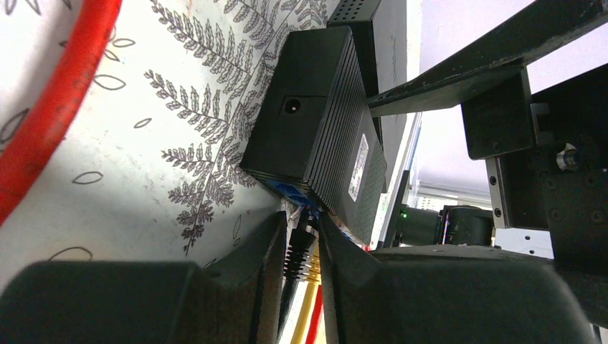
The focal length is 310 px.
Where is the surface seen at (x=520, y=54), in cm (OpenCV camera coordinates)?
(9.4, -5.3, 13.4)

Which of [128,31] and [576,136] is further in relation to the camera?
[576,136]

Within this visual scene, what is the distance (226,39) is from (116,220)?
0.06m

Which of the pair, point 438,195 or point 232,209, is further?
point 438,195

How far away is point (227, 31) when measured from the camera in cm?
10.0

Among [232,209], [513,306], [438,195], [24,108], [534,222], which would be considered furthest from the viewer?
[438,195]

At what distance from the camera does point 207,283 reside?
0.04 metres

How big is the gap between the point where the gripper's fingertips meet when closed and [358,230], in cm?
5.6

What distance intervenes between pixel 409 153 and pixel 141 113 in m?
0.58

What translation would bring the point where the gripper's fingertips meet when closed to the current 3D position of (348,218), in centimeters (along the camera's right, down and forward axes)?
(2.5, 0.5, 1.7)

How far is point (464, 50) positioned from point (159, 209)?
153 millimetres

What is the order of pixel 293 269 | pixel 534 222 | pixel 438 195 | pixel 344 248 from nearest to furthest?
pixel 344 248, pixel 293 269, pixel 534 222, pixel 438 195

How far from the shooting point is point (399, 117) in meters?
0.28

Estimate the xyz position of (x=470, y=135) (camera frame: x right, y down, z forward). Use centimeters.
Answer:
(10.7, -2.6, 19.8)

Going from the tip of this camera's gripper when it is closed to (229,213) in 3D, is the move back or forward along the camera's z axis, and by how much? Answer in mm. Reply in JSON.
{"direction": "back", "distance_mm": 34}

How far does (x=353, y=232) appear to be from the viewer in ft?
0.59

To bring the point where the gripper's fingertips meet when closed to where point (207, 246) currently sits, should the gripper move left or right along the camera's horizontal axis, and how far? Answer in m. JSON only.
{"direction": "left", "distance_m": 0.032}

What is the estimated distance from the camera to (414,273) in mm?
34

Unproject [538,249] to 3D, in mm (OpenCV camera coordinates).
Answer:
(308, 98, 402)

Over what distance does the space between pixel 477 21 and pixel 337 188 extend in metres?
0.56

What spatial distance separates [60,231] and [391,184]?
0.44 m

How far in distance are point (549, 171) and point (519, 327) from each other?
0.558ft

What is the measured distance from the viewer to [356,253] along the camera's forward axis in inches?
3.60

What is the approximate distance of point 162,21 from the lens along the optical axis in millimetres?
78

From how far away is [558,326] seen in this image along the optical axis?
3.0 cm

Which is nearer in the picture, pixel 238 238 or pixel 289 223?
pixel 238 238

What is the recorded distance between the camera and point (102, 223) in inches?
2.82
